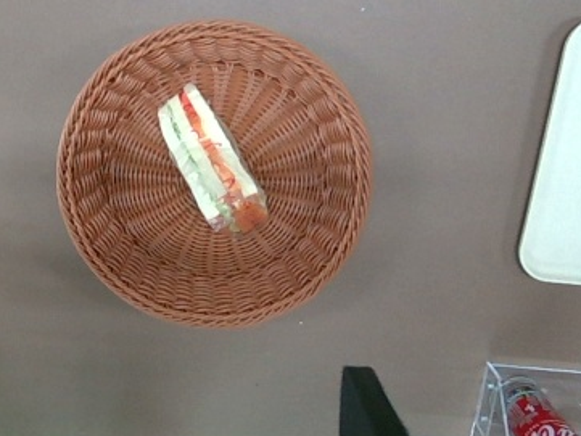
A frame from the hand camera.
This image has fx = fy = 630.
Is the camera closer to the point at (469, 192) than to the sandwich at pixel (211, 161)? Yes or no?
No.
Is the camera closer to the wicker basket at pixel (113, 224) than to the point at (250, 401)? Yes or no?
Yes.
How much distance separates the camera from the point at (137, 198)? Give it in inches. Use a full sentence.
The depth of the point at (137, 198) is 24in.
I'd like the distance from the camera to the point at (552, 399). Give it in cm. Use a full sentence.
Relative to the camera, the point at (552, 399) sits at a depth of 73cm.
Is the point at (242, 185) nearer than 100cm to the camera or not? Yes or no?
Yes.
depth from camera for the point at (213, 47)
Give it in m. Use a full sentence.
Seen from the camera, the point at (213, 47) lies at a depth of 0.56m.
